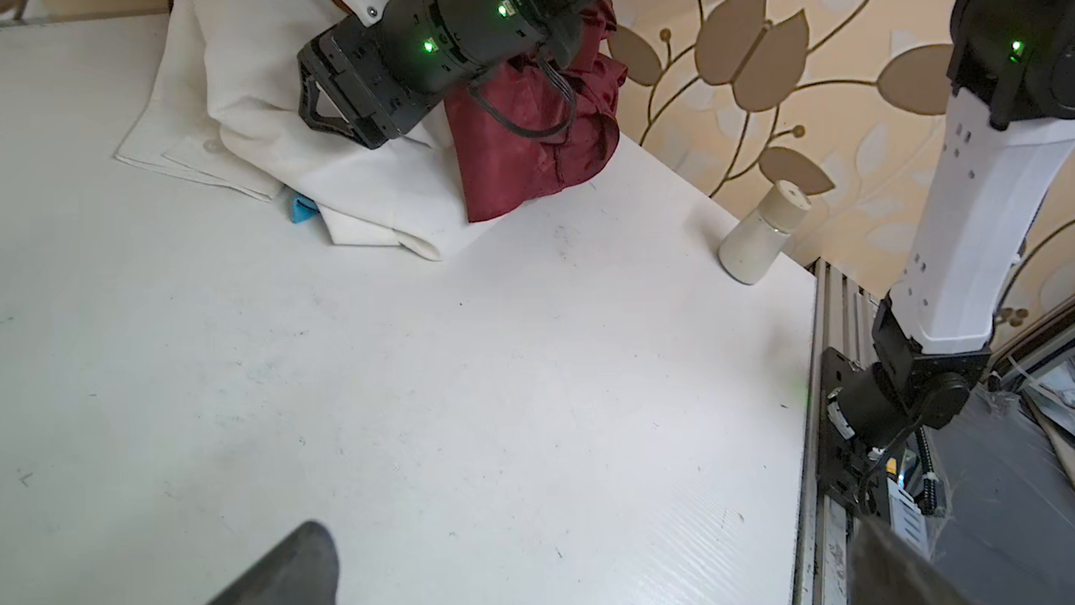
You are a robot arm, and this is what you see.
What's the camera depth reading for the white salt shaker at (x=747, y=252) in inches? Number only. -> 24.0
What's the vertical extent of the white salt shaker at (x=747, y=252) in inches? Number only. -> 4.4
